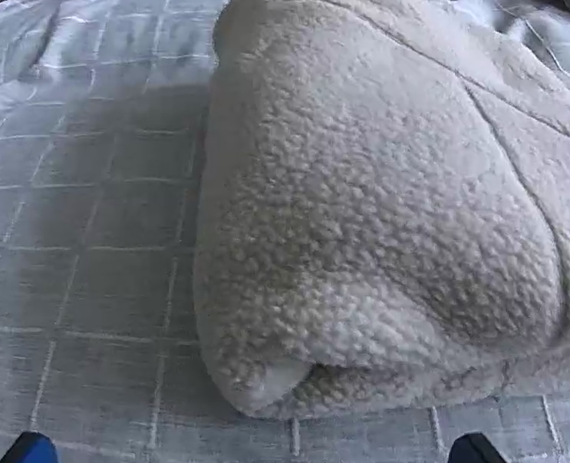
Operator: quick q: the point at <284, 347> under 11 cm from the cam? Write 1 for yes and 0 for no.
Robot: 0
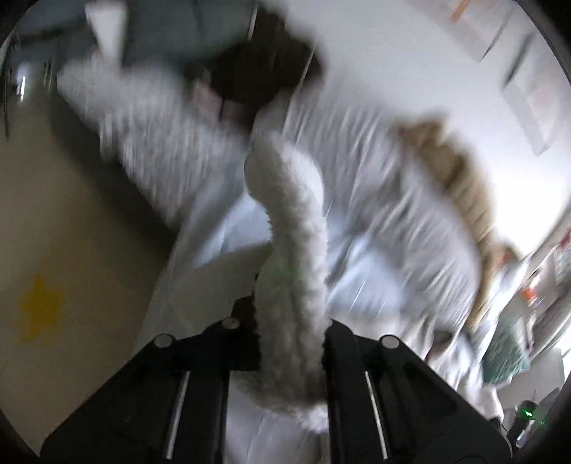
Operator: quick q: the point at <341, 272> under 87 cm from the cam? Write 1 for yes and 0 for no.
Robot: 1
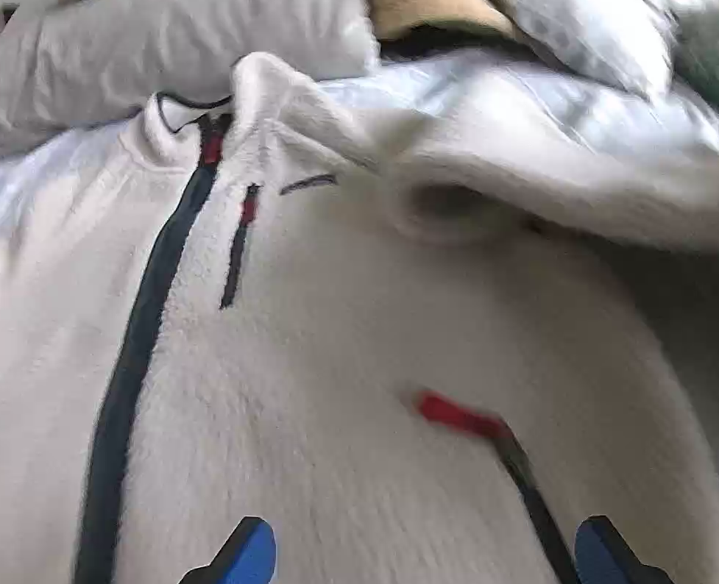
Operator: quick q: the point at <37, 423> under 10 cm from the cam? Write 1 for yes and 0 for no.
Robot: 0
